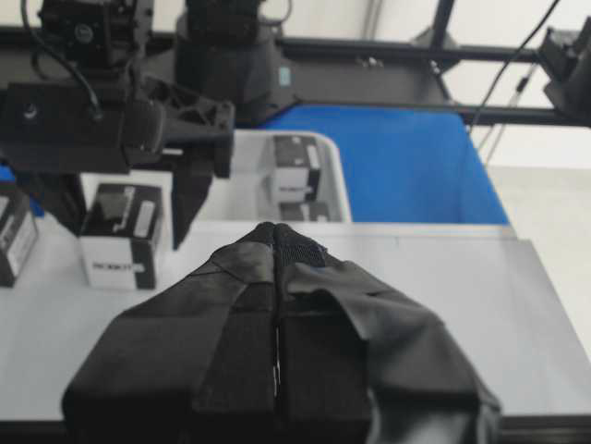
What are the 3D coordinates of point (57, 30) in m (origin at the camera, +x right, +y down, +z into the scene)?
(-0.130, -0.107, 0.336)

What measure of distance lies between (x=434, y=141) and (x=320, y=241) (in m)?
0.30

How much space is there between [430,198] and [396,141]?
0.11m

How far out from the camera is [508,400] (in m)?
0.40

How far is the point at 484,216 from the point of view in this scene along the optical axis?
63.9 cm

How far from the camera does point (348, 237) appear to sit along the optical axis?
505mm

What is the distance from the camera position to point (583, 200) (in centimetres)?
184.2

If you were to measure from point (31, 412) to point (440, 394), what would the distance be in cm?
36.6

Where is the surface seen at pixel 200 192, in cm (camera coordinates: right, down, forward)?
(-5.9, -1.8, 41.0)

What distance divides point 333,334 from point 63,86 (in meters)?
0.30

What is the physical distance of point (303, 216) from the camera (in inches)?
21.37

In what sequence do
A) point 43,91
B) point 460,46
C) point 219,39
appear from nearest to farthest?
point 43,91 → point 219,39 → point 460,46

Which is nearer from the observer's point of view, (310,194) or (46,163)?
(46,163)

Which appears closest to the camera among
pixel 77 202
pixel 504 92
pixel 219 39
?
pixel 77 202

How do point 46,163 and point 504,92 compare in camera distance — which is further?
point 504,92

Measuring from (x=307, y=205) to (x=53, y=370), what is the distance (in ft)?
0.89

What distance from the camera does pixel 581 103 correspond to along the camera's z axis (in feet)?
2.64

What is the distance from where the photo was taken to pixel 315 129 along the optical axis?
0.73 meters

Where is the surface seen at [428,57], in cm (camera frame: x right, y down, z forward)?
(22.1, -24.6, 90.1)

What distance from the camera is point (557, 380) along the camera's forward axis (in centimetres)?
41.6

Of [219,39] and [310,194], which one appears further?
[219,39]

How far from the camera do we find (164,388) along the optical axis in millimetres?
72
